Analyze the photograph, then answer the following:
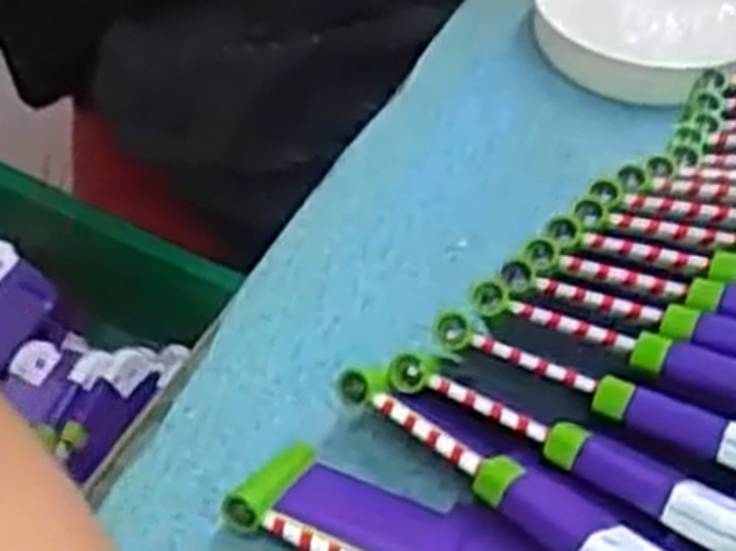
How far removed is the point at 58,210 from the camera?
85.5 cm

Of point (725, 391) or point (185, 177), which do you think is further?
point (185, 177)

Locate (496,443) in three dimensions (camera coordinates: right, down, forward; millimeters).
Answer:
(37, 49, 365)

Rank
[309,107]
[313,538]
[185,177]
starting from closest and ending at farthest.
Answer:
[313,538]
[309,107]
[185,177]

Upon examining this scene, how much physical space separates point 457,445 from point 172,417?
0.323 feet

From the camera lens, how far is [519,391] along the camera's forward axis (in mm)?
376

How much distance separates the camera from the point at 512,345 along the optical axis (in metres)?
0.387

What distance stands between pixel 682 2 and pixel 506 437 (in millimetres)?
272

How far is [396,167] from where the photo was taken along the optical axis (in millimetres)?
508

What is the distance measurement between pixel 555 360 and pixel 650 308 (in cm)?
3.6

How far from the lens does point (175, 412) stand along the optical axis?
408 millimetres

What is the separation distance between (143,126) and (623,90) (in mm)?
407

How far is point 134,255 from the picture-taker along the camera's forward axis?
0.839 meters

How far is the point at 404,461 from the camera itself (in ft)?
1.276

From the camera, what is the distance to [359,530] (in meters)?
0.356

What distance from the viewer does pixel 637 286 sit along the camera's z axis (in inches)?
15.78

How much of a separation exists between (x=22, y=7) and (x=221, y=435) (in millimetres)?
585

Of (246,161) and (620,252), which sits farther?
(246,161)

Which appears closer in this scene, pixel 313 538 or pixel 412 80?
pixel 313 538

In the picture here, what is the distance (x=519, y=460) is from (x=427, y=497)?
31mm

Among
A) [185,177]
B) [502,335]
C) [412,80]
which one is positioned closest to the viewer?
[502,335]

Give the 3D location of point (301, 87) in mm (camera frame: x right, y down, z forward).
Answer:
(-39, -111, 767)

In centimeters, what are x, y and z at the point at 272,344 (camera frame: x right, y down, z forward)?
(-3.2, 2.3, 43.0)
